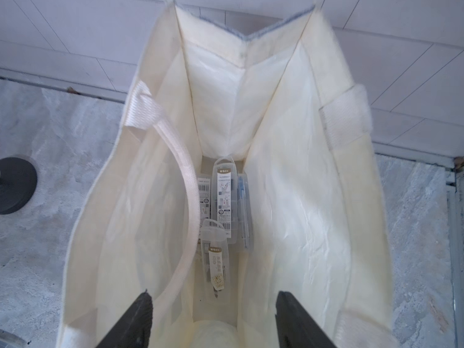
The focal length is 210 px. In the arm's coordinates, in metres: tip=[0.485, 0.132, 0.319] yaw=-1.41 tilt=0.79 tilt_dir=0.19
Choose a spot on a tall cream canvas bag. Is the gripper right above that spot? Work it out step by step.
Tall cream canvas bag: pixel (259, 98)
Spot straight below the gripper: (221, 270)
Gap right in the picture ≈ 0.044 m
Gap up in the picture ≈ 0.173 m
Picture right, in the arm's axes = (cos(yaw), sin(yaw)) = (cos(-1.41), sin(-1.41)) = (0.160, -0.987)
Picture up, in the arm's axes = (-sin(yaw), cos(yaw)) = (0.987, 0.160)
Move = gap right × picture right + gap up × picture up = 0.044 × (0.160, -0.987) + 0.173 × (0.987, 0.160) = (0.178, -0.016) m
Target = tip + move = (0.485, 0.132) + (0.178, -0.016) = (0.663, 0.116) m
Distance to move = √(0.178² + (-0.016)²) = 0.179 m
Lined up (within 0.02 m)? 0.179 ≥ 0.02, so no
